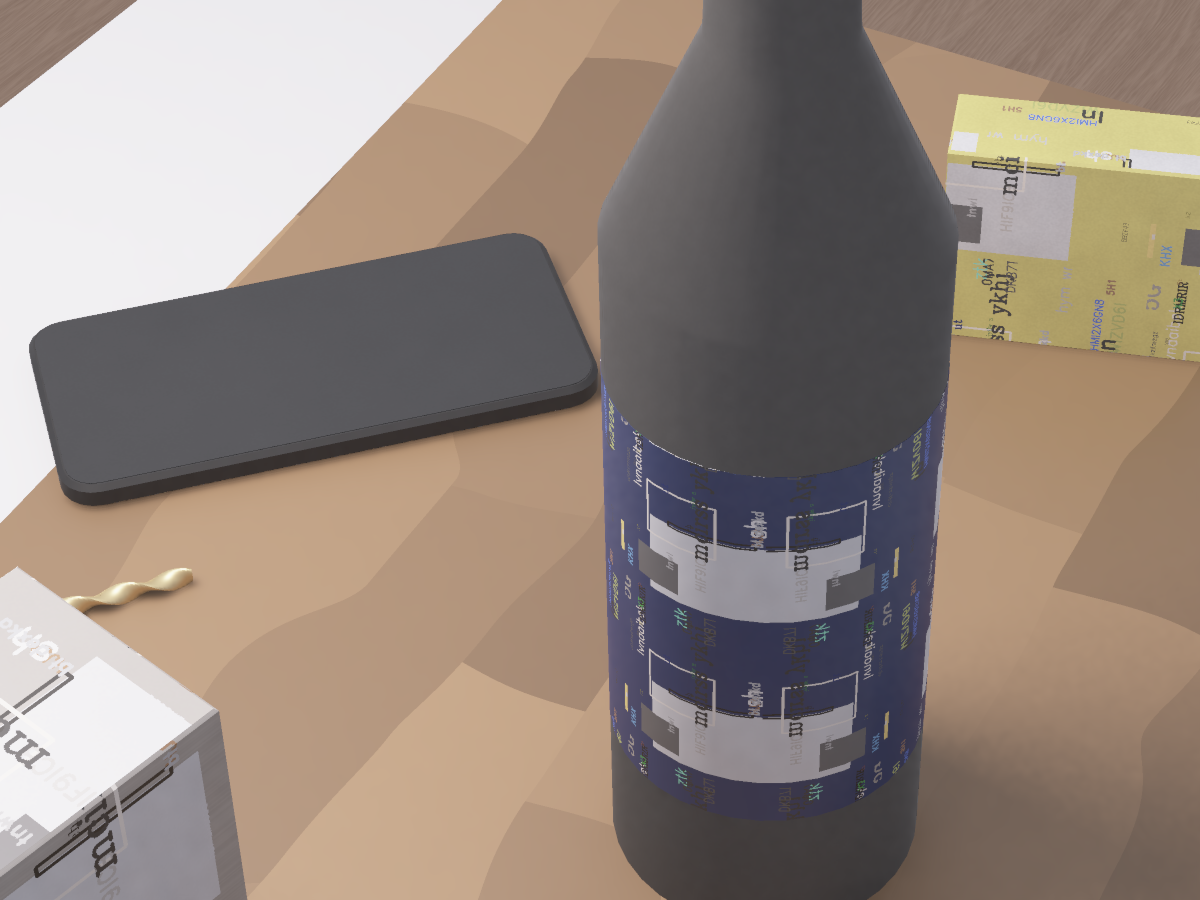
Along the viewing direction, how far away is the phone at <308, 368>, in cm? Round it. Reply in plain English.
The camera is 91 cm from the phone at <308, 368>.
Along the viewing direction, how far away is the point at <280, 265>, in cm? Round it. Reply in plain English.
The camera is 96 cm from the point at <280, 265>.
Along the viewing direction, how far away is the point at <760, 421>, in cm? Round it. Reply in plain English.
The camera is 66 cm from the point at <760, 421>.
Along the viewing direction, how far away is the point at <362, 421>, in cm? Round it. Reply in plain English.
The camera is 89 cm from the point at <362, 421>.
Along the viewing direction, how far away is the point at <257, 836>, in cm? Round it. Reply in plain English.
The camera is 79 cm from the point at <257, 836>.
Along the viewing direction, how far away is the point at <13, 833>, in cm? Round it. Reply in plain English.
The camera is 64 cm from the point at <13, 833>.
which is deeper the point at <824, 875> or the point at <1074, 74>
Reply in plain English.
The point at <1074, 74> is farther.
